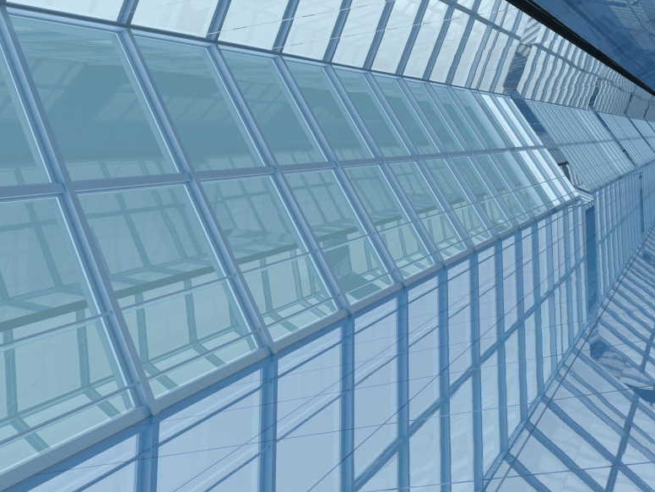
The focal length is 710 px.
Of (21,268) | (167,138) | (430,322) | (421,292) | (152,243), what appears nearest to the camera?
(430,322)

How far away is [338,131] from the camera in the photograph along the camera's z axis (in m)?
37.2

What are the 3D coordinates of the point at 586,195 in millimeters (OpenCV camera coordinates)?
(8423, -1573, 23785)

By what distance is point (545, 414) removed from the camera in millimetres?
4004

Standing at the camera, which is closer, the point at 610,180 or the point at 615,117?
the point at 610,180

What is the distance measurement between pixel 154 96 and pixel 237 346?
36.3 meters

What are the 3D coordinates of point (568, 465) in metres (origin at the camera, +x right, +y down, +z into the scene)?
(0.98, 0.84, 3.29)

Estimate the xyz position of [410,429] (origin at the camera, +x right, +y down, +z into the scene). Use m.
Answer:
(0.46, 0.95, 4.43)

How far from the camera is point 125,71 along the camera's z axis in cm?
4925

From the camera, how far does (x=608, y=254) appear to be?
936 centimetres

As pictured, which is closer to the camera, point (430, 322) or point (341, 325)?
point (430, 322)

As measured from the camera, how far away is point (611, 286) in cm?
709

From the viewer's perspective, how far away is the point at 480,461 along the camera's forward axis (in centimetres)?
364

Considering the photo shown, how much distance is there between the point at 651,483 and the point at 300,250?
3672 centimetres

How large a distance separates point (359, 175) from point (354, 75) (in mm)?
6007

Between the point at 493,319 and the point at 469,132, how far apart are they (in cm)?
3107

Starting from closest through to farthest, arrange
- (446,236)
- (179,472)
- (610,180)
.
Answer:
1. (179,472)
2. (446,236)
3. (610,180)

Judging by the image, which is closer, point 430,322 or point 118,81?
point 430,322

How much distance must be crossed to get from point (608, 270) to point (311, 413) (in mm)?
4179

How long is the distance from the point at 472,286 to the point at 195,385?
13.1ft

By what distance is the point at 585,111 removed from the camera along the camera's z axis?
4024 centimetres

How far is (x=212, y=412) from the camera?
6.54 meters

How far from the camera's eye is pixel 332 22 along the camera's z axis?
1029cm
